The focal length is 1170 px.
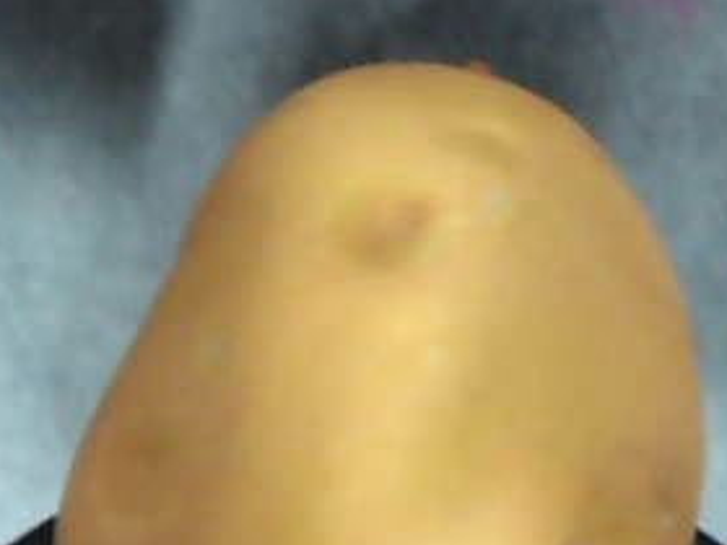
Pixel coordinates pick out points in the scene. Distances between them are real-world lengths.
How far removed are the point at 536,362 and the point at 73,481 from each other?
0.045 meters

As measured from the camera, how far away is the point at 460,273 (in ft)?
0.320

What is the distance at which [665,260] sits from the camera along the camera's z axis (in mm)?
115

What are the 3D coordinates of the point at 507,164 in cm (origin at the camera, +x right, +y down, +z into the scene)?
(1.3, -1.0, 10.5)

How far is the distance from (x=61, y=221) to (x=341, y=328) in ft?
0.252

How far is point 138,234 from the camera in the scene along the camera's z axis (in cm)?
16.0

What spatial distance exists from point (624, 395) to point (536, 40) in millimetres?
62

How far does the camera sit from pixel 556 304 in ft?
0.327

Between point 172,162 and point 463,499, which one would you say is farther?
point 172,162

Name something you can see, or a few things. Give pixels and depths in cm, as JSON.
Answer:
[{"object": "tan potato", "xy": [385, 484], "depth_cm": 9.2}]

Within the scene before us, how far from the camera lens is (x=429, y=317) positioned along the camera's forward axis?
9.6cm

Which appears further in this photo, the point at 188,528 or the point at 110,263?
the point at 110,263

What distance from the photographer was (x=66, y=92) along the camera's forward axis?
15.7 centimetres

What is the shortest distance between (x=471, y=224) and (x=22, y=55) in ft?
0.269

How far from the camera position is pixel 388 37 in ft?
0.495

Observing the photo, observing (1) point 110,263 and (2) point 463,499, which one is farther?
(1) point 110,263

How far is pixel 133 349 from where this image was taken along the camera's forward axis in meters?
0.111

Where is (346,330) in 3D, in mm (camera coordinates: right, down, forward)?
(-1, 5, 96)
